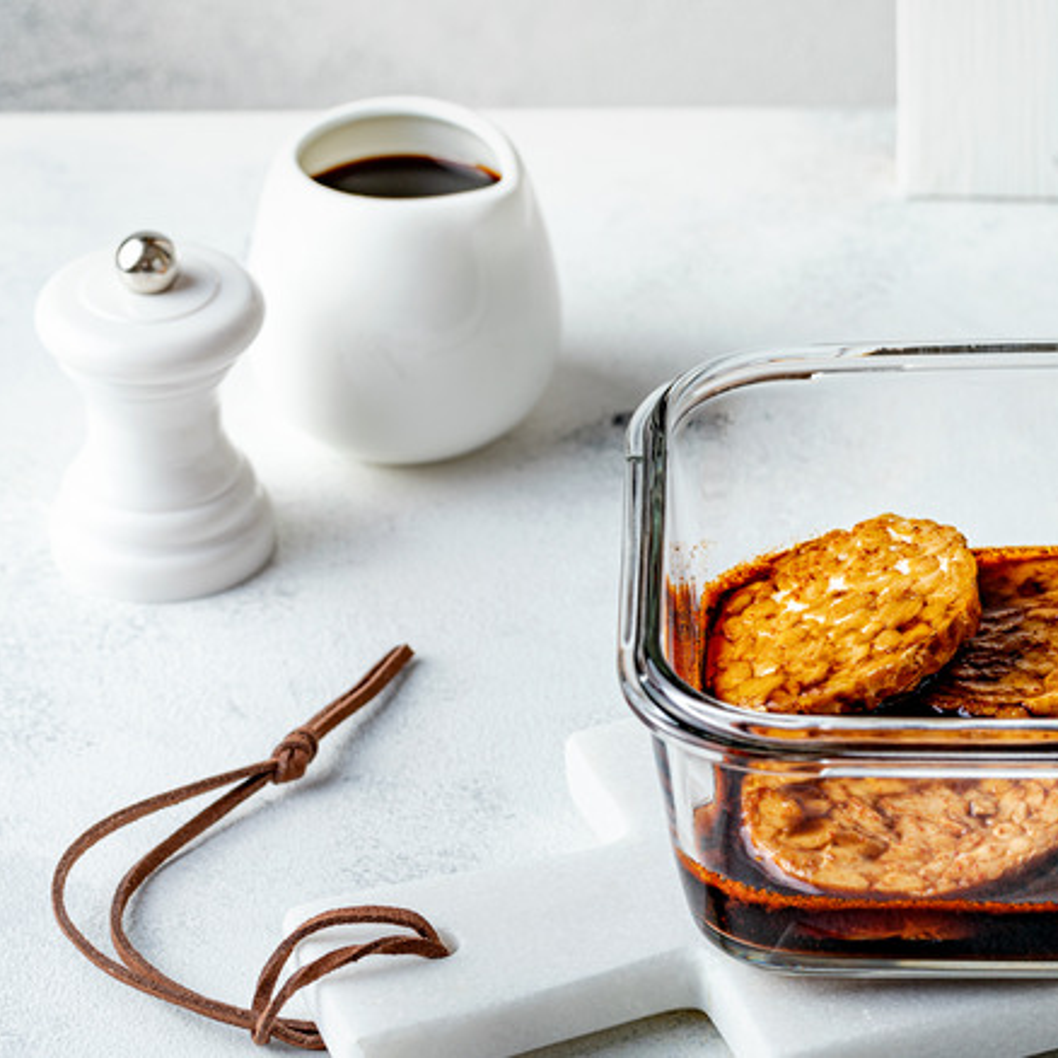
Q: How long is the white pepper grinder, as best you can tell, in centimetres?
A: approx. 8cm
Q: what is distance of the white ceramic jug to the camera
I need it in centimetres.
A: approx. 76cm
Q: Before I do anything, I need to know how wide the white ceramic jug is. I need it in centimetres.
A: approx. 7cm
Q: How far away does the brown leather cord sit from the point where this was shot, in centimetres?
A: approx. 70cm
